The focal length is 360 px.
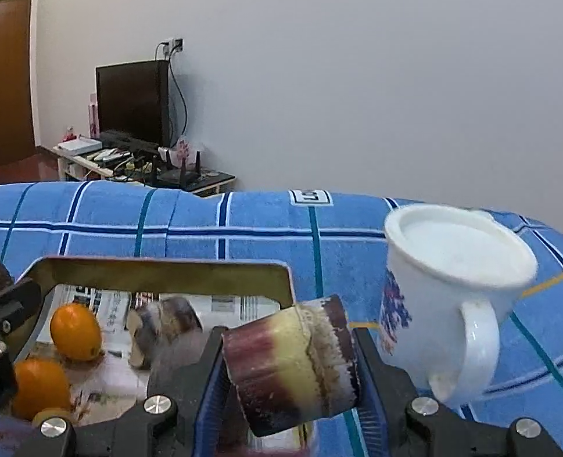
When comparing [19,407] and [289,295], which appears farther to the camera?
[289,295]

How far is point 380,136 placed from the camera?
1.16 m

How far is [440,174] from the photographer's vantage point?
106.8cm

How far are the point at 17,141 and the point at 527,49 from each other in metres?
4.74

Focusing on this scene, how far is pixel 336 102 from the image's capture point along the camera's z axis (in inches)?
48.24

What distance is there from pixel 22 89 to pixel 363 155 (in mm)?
4179

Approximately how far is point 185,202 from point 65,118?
3331 millimetres

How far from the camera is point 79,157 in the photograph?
1909 millimetres

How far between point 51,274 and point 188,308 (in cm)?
13.4

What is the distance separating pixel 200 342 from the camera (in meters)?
0.13

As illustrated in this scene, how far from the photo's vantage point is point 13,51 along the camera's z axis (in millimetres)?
2914

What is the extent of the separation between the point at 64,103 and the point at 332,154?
281.7 centimetres

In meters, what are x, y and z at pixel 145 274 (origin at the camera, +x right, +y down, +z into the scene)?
(-0.104, 0.035, 0.257)

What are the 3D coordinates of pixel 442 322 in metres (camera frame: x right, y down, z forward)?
(0.088, 0.051, 0.176)

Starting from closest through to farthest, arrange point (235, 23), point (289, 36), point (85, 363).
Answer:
1. point (85, 363)
2. point (289, 36)
3. point (235, 23)

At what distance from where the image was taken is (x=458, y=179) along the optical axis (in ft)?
3.39

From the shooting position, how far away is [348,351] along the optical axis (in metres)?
0.09

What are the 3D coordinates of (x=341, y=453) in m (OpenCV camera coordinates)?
(0.032, 0.120, 0.161)

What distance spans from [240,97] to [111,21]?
1.41 meters

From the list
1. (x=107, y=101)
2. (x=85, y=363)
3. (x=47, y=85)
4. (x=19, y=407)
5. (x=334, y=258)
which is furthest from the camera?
(x=47, y=85)

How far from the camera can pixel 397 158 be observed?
1.15 metres

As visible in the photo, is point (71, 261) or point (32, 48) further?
point (32, 48)

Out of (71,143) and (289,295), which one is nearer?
(289,295)
